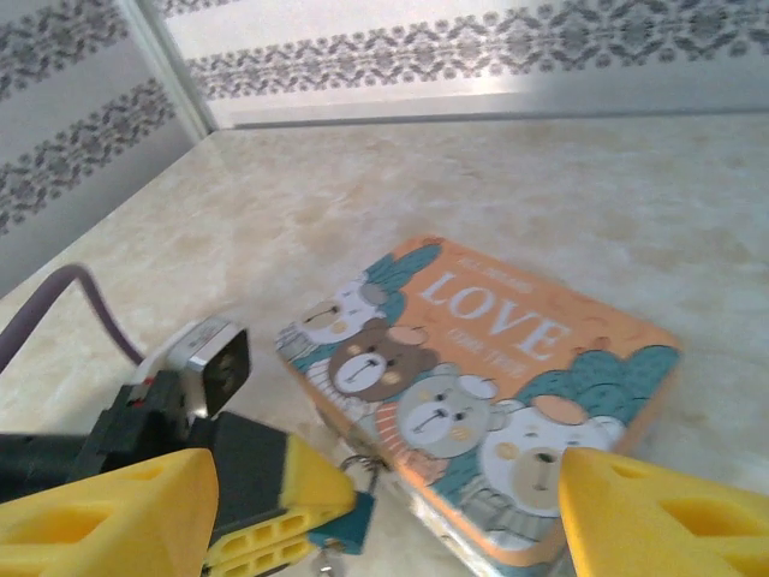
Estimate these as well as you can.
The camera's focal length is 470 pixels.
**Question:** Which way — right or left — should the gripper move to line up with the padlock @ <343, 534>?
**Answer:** Left.

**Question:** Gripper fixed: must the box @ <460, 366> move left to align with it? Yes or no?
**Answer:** Yes.

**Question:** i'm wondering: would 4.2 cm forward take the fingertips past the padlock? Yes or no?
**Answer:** No.

